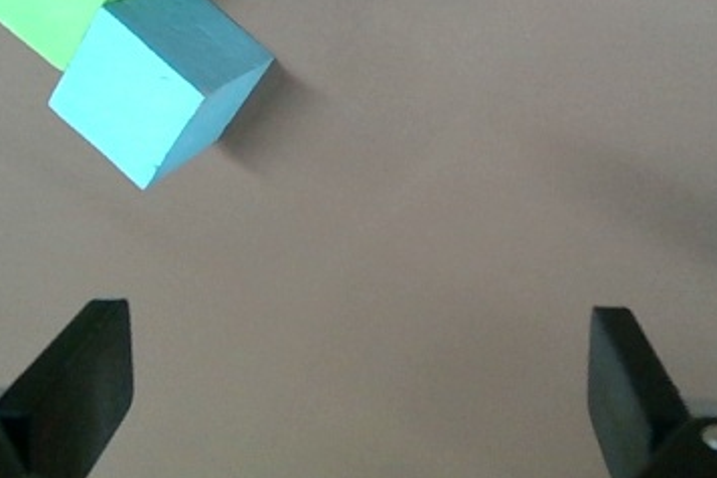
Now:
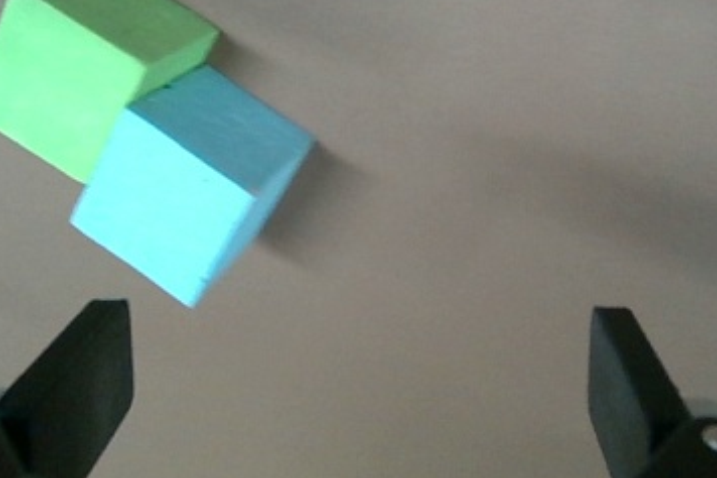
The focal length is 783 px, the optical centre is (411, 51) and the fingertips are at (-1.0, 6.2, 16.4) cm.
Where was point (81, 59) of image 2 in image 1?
out of view
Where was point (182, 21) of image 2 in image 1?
out of view
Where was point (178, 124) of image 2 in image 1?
[147, 26]
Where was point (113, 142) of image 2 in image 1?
[89, 36]
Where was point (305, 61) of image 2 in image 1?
out of view
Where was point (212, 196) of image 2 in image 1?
[170, 93]
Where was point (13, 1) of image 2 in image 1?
out of view
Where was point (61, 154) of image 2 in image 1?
[44, 42]
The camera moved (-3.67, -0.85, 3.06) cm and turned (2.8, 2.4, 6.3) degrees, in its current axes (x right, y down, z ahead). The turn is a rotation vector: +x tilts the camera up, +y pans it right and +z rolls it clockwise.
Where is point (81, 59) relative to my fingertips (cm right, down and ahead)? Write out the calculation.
In image 1: out of view, so can't triangulate
Depth ≈ 28.7 cm
Right of the camera = (x - centre x) · depth / focal length = (81 - 411) · 28.7 / 783 = -12.1 cm
Down from the camera = (y - centre y) · depth / focal length = (59 - 51) · 28.7 / 783 = 0.3 cm
Offset = (right, down, depth) - fingertips = (-12.1, 0.3, 28.7) - (-1.0, 6.2, 16.4) = (-11.1, -5.9, 12.3) cm
If I closed now, would that point be between the fingertips? no
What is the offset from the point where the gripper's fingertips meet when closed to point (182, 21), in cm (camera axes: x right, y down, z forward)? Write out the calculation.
In image 1: out of view, so can't triangulate
Depth ≈ 32.5 cm
Right of the camera = (x - centre x) · depth / focal length = (182 - 411) · 32.5 / 783 = -9.5 cm
Down from the camera = (y - centre y) · depth / focal length = (21 - 51) · 32.5 / 783 = -1.2 cm
Offset = (right, down, depth) - fingertips = (-9.5, -1.2, 32.5) - (-1.0, 6.2, 16.4) = (-8.5, -7.4, 16.1) cm
If I closed now, would that point be between the fingertips? no
